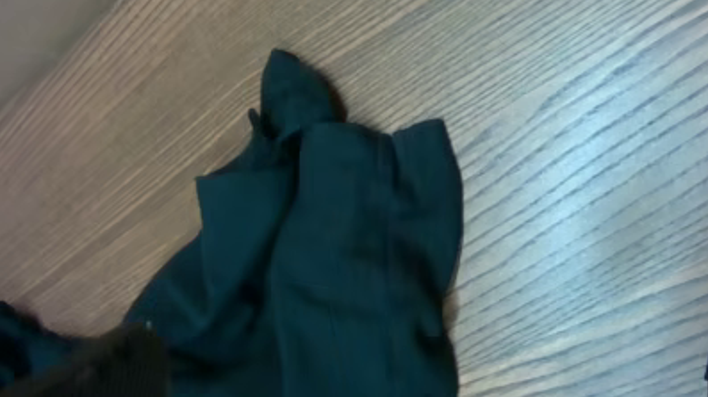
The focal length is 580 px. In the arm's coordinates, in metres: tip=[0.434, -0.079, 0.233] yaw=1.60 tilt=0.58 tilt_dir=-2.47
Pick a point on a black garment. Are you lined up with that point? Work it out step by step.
Black garment: at (289, 305)
Where the gripper would land: (598, 217)
Gap right in the image ≈ -0.188 m
Gap up in the image ≈ -0.062 m
Image right, in the arm's axes = (cos(yaw), sin(yaw)) = (cos(1.60), sin(1.60)) = (-0.029, 1.000)
Image up, in the arm's axes = (-sin(yaw), cos(yaw)) = (-1.000, -0.029)
Move = gap right × image right + gap up × image up = -0.188 × (-0.029, 1.000) + (-0.062) × (-1.000, -0.029) = (0.067, -0.186) m
New position = tip + move = (0.434, -0.079) + (0.067, -0.186) = (0.501, -0.265) m
Length of the move = √(0.067² + (-0.186)²) = 0.198 m
Lined up (within 0.02 m)? 0.198 ≥ 0.02, so no
